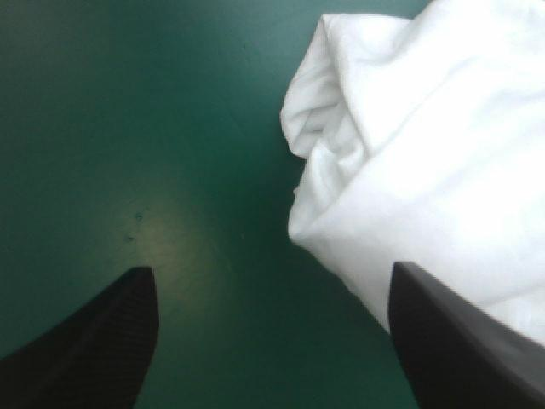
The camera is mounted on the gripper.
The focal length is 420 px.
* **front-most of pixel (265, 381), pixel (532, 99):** Pixel (532, 99)
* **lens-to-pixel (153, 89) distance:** 21.9 centimeters
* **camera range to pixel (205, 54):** 21.3 centimeters
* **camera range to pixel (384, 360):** 22.9 centimeters
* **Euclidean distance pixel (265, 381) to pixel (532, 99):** 19.5 centimeters
